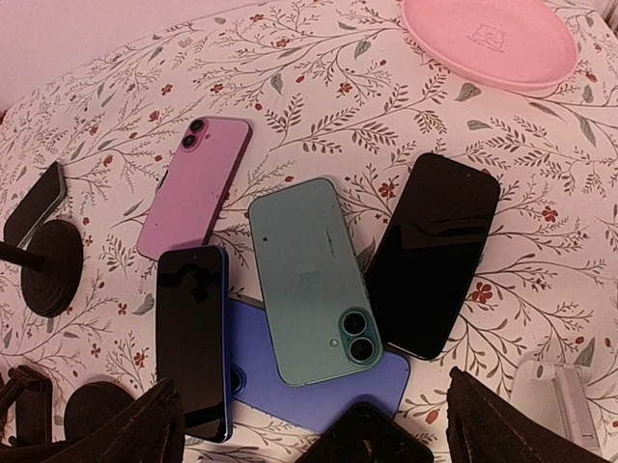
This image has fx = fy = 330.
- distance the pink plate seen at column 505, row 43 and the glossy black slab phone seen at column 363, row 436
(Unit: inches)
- 15.2 inches
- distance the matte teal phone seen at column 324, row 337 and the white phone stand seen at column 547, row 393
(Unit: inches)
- 6.8 inches
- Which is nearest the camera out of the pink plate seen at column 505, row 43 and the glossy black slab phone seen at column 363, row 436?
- The glossy black slab phone
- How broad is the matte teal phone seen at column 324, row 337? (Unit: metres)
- 0.070 metres
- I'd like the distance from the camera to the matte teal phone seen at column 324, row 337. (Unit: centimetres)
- 20.6 centimetres
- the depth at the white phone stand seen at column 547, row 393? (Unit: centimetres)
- 17.4 centimetres
